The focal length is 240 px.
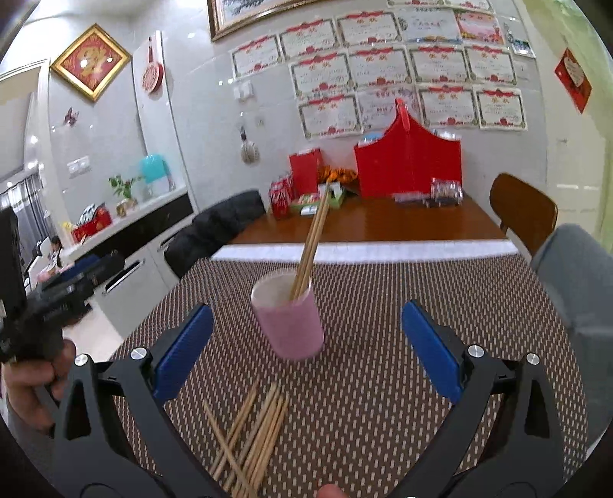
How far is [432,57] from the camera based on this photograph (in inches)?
26.80

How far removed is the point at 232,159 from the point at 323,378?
3.929 feet

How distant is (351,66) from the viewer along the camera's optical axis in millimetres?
819

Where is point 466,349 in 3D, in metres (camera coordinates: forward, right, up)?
(0.064, 0.057, -0.041)

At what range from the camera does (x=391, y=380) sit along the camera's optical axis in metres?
0.243

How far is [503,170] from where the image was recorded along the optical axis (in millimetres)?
786

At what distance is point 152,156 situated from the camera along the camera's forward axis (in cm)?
123.1

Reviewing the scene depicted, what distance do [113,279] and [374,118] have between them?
1.441 meters

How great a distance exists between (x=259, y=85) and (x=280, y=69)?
136 mm

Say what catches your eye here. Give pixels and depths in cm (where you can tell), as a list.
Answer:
- dotted mat [384,326]: 32.9 cm
- pink cup [289,320]: 27.0 cm
- loose chopsticks [249,437]

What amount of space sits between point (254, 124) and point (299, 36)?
1.665 feet

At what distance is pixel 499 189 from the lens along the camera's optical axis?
67.4cm

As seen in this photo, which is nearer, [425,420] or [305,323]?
[425,420]

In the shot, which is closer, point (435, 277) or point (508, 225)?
point (435, 277)

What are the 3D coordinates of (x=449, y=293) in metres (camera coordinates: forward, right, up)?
(0.346, 0.244, -0.099)

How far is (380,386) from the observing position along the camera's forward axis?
0.787 ft

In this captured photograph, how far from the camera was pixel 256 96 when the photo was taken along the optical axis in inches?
39.55

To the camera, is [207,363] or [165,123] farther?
[165,123]
